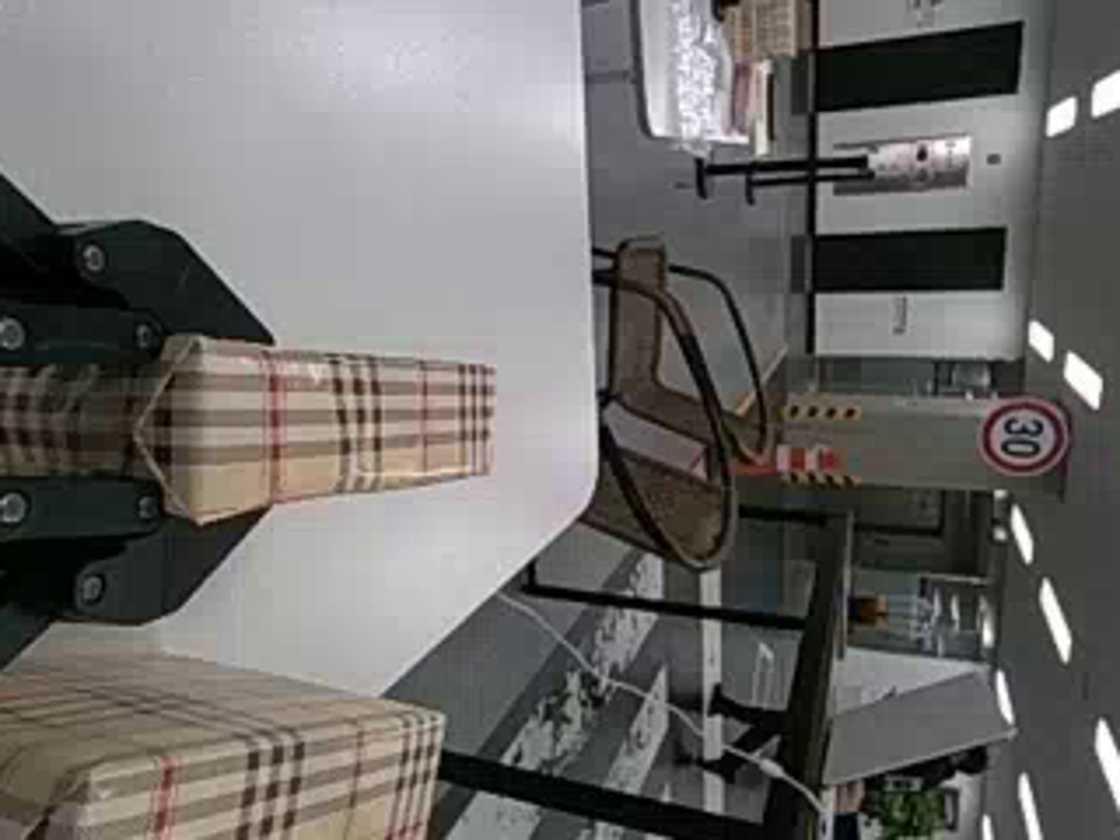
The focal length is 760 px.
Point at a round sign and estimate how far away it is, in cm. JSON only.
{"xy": [1023, 435], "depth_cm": 429.4}
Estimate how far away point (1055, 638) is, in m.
6.859
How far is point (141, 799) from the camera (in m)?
0.115
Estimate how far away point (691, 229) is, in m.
4.313
